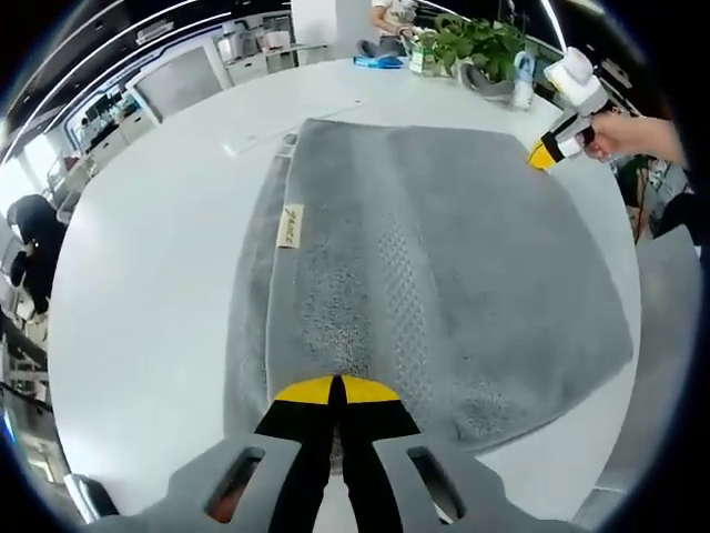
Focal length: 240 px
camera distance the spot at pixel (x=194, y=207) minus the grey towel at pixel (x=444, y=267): 0.060 metres
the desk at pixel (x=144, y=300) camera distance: 0.152 metres
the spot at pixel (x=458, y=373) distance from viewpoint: 0.112 metres
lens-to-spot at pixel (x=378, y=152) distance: 0.216 metres
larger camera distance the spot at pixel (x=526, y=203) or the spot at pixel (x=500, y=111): the spot at pixel (x=500, y=111)
